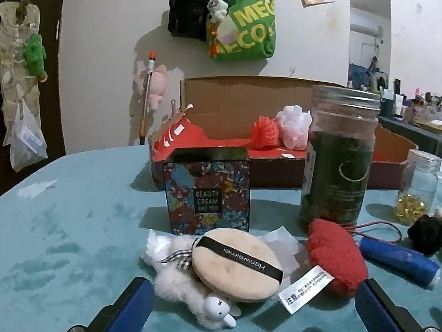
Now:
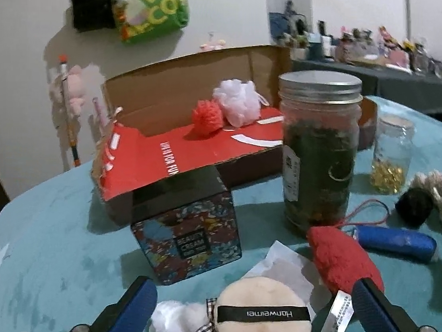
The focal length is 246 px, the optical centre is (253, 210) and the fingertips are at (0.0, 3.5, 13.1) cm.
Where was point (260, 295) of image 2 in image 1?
[242, 244]
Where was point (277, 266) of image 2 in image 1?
[273, 243]
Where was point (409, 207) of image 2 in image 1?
[420, 232]
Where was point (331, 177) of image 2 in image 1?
[341, 174]
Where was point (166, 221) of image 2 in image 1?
[191, 170]
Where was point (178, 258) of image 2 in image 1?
[192, 211]
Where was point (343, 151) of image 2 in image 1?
[355, 151]
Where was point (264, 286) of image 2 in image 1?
[250, 240]
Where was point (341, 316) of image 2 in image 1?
[310, 286]
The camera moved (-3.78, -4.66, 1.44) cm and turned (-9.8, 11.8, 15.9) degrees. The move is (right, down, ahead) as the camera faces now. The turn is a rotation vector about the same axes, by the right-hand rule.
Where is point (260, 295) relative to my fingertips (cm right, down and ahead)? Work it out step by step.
Same point in image 1: (242, 244)
Lens distortion: small
With the camera's turn undone = (242, 244) rotated by (9.8, -11.8, -15.9) degrees = (195, 211)
Parallax in y = 211 - 295 = -84 px
Pixels from centre = 211 - 210 = 1 px
Depth = (focal length * move down - pixels from centre * move ahead) / parallax = (246 * (-4.66) - 1 * 1.44) / (-84) = (-1146.36 - 1.44) / (-84) = -1147.8 / (-84) = 13.7 cm
Right of the camera ~ 0.4 cm
Down from the camera ~ 4.9 cm
From the fingertips = (right, down, depth) - fingertips = (0.4, 4.9, 13.7) - (0.0, 3.5, 13.1) = (0.4, 1.4, 0.6) cm
Between the fingers? maybe
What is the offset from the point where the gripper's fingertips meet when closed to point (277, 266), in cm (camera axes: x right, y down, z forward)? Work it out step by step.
Same point in image 1: (273, 243)
Lens distortion: small
With the camera's turn undone = (273, 243) rotated by (9.8, -11.8, -15.9) degrees = (225, 201)
Parallax in y = 201 - 266 = -65 px
Pixels from centre = 201 - 210 = -9 px
Depth = (focal length * move down - pixels from centre * move ahead) / parallax = (246 * (-4.66) - (-9) * 1.44) / (-65) = (-1146.36 - (-12.96)) / (-65) = -1133.4 / (-65) = 17.4 cm
Right of the camera = (x - centre x) * depth / focal length = (277 - 253) * 17.4 / 246 = 1.7 cm
Down from the camera = (y - centre y) * depth / focal length = (266 - 210) * 17.4 / 246 = 4.0 cm
From the fingertips = (right, down, depth) - fingertips = (1.7, 4.0, 17.4) - (0.0, 3.5, 13.1) = (1.7, 0.5, 4.3) cm
Between the fingers? no
